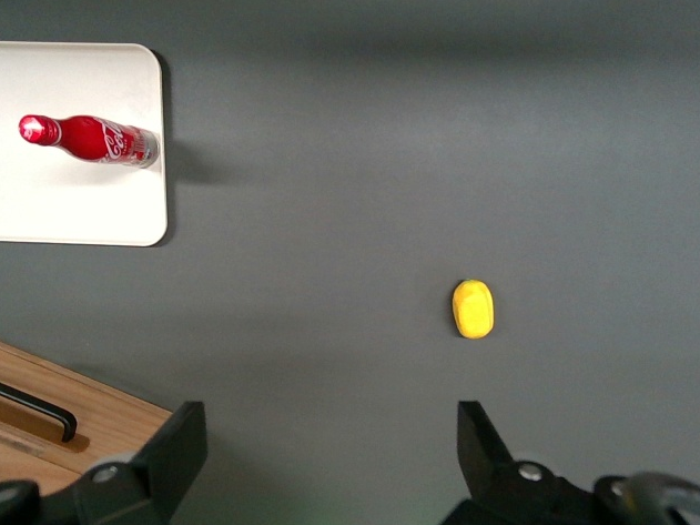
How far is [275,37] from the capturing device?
0.550m

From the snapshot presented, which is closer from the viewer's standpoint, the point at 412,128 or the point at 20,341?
the point at 412,128

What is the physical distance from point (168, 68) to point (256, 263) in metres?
0.284

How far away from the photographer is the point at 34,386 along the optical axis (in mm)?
576

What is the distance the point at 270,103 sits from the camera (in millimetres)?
564

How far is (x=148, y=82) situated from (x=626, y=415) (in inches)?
31.98

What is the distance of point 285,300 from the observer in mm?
606

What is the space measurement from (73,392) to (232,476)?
0.260m

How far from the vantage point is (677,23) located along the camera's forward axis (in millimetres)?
523

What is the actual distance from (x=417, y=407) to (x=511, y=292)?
21.4 cm

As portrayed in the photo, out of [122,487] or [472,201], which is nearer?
[122,487]

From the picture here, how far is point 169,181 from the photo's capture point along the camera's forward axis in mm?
588

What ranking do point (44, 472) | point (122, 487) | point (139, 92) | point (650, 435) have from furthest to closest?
point (650, 435), point (139, 92), point (44, 472), point (122, 487)

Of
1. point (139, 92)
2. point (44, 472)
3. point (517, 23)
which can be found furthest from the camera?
point (139, 92)

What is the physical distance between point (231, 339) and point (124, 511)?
562 millimetres

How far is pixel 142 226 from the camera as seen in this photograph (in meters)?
0.597

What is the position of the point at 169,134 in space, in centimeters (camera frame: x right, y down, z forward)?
(-24.5, -17.3, 57.8)

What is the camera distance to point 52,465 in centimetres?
47.5

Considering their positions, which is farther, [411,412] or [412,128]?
[411,412]

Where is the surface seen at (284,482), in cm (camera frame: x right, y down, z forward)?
(-10.0, 33.7, 65.2)

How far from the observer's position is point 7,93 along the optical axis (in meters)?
0.580

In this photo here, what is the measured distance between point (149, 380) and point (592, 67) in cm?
74.9

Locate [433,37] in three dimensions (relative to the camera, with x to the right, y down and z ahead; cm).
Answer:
(10.6, -28.7, 54.0)
